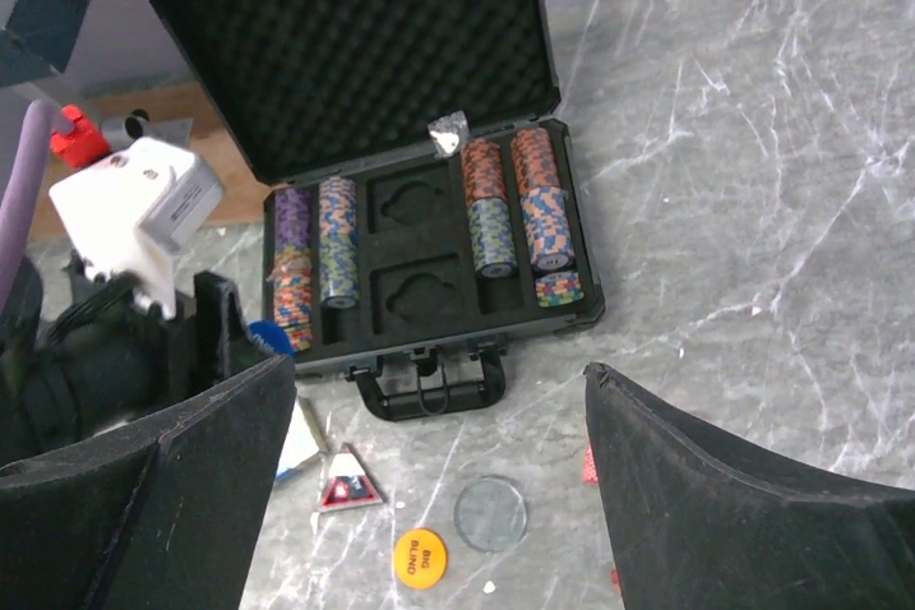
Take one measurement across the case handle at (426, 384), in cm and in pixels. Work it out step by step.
Real span ≈ 6.4 cm
Edges: (422, 349), (431, 415)
Apparent span = √((431 - 422)² + (415 - 349)²) = 67 px
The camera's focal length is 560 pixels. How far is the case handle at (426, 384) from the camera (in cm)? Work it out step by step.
Distance = focal length · real span / apparent span = 560 · 6.4 / 67 = 53.5 cm
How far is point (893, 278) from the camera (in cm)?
46.7
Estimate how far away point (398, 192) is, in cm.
58.3
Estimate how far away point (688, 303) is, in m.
0.505
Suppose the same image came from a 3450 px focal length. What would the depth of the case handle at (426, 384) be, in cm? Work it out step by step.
Distance = focal length · real span / apparent span = 3450 · 6.4 / 67 = 329.6 cm
